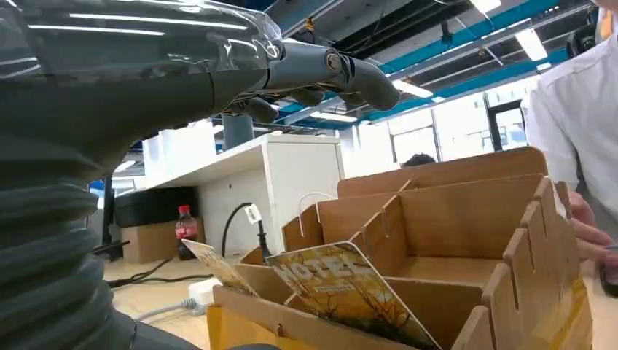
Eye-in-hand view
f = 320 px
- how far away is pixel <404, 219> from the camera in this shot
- 0.238 meters
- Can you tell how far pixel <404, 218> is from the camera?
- 0.238 meters
